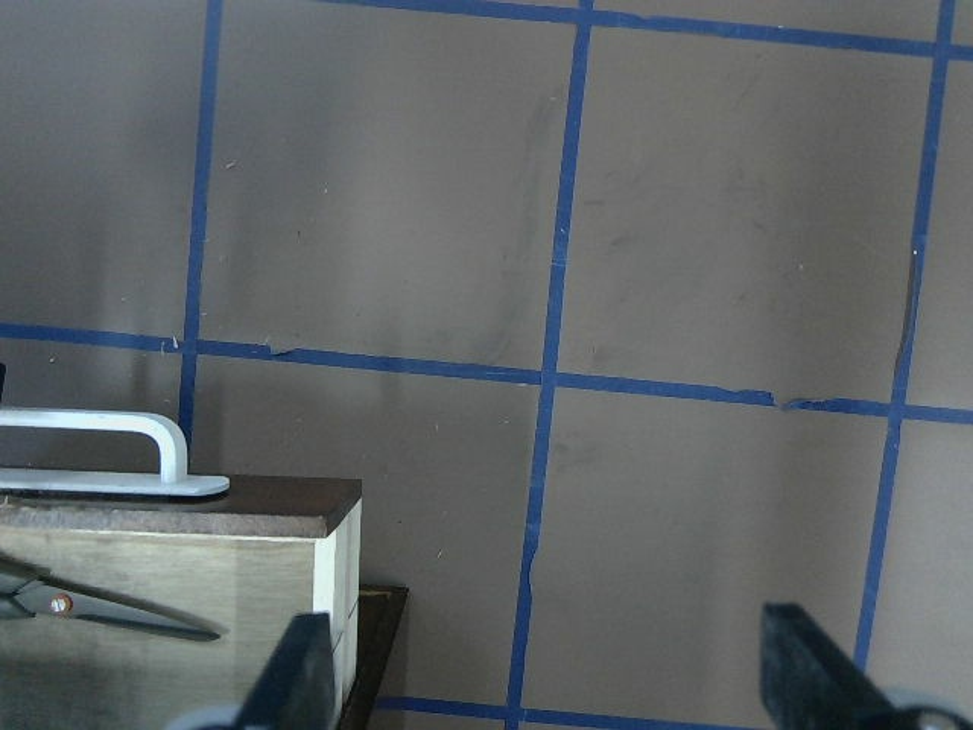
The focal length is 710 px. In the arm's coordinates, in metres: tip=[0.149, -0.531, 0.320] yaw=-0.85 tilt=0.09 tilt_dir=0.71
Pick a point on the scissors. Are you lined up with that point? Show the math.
Scissors: at (28, 593)
Going straight down, the gripper lands at: (512, 445)
Error right in the picture ≈ -0.254 m
Error up in the picture ≈ -0.056 m
Picture right, in the arm's axes = (cos(yaw), sin(yaw)) = (cos(-0.85), sin(-0.85)) = (0.660, -0.751)
Picture up, in the arm's axes = (-sin(yaw), cos(yaw)) = (0.751, 0.660)
Move = error right × picture right + error up × picture up = -0.254 × (0.660, -0.751) + (-0.056) × (0.751, 0.660) = (-0.210, 0.154) m
Target = tip + move = (0.149, -0.531) + (-0.210, 0.154) = (-0.061, -0.377) m
Length of the move = √((-0.210)² + 0.154²) = 0.260 m
Lined up (within 0.02 m)? 0.260 ≥ 0.02, so no
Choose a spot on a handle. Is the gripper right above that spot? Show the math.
Handle: at (174, 463)
Going straight down, the gripper lands at: (512, 445)
Error right in the picture ≈ -0.176 m
Error up in the picture ≈ 0.010 m, ignoring height (the point only appears below the landing spot because of the viewpoint)
Picture right, in the arm's axes = (cos(yaw), sin(yaw)) = (cos(-0.85), sin(-0.85)) = (0.660, -0.751)
Picture up, in the arm's axes = (-sin(yaw), cos(yaw)) = (0.751, 0.660)
Move = error right × picture right + error up × picture up = -0.176 × (0.660, -0.751) + 0.010 × (0.751, 0.660) = (-0.109, 0.139) m
Target = tip + move = (0.149, -0.531) + (-0.109, 0.139) = (0.040, -0.392) m
Length of the move = √((-0.109)² + 0.139²) = 0.177 m
Lined up (within 0.02 m)? 0.177 ≥ 0.02, so no
